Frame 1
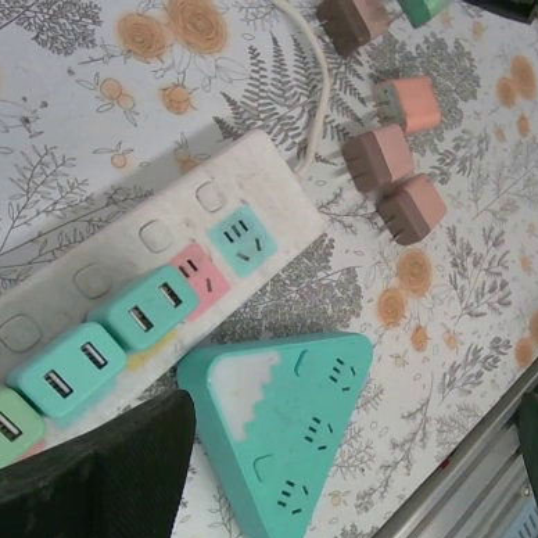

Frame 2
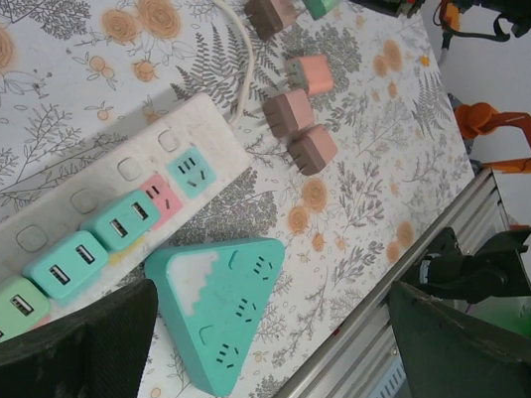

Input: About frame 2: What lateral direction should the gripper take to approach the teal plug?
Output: left
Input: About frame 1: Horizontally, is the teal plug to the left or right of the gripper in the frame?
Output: left
